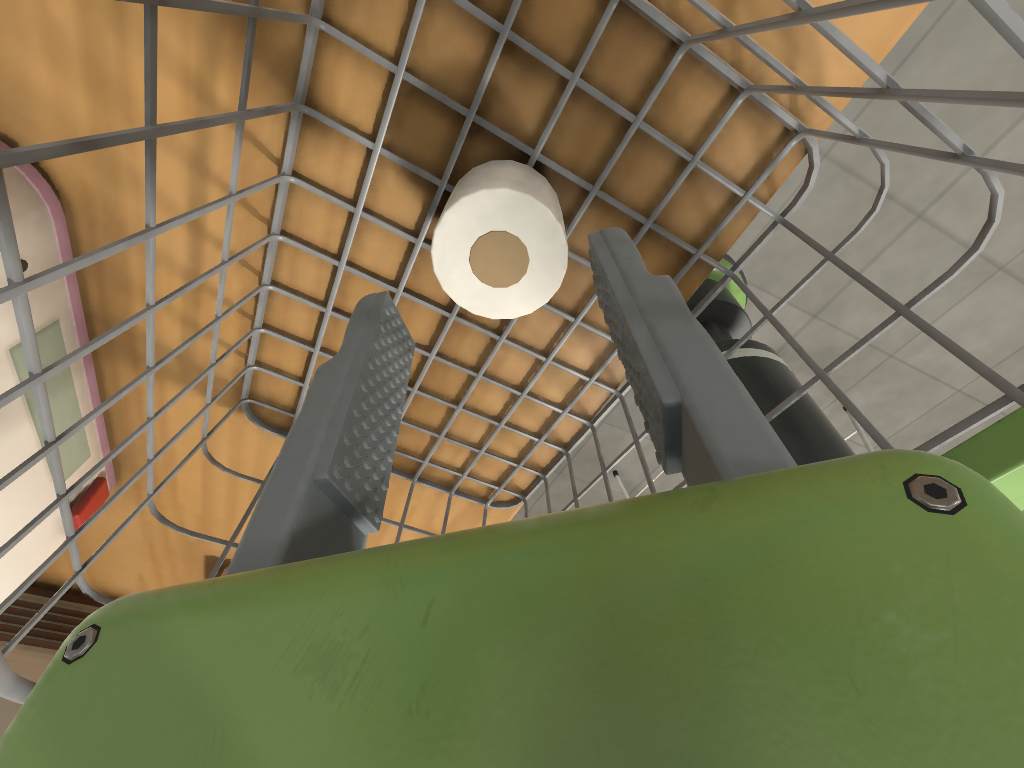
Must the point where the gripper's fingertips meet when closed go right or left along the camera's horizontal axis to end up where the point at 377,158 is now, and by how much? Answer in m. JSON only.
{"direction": "left", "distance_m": 0.048}

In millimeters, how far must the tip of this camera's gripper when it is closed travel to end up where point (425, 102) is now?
82

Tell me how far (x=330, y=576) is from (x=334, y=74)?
0.595 ft

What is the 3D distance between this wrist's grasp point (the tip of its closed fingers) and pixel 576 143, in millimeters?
76

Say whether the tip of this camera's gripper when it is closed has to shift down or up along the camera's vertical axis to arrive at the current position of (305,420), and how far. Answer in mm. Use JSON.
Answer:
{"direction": "down", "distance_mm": 41}

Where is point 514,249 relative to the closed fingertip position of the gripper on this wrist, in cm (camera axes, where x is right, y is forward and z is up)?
(0.7, 1.2, 1.4)

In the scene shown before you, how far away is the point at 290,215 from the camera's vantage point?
194mm

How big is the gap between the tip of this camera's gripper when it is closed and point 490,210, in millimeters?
25

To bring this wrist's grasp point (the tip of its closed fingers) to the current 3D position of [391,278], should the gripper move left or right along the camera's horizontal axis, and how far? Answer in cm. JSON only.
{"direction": "left", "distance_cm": 5.3}

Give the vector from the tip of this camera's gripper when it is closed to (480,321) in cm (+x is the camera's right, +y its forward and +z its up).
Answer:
(-1.0, 8.3, -0.1)

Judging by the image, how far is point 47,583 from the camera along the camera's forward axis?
0.427 meters

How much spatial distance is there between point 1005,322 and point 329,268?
1748 mm

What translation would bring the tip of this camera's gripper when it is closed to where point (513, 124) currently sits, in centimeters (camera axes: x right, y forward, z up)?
(0.6, 2.7, 6.8)

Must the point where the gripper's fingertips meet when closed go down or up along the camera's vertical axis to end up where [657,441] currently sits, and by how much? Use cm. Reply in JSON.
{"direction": "down", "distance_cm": 4.4}

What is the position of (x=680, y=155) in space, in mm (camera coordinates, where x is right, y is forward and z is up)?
(66, 171, 90)

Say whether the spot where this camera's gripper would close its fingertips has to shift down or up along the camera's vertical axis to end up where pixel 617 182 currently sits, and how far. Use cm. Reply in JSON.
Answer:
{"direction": "up", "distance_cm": 5.1}

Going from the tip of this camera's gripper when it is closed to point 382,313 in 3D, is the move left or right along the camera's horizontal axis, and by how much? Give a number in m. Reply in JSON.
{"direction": "left", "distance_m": 0.031}

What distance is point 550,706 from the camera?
0.036 meters

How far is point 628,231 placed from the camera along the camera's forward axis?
194 millimetres

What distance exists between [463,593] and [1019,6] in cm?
138.5
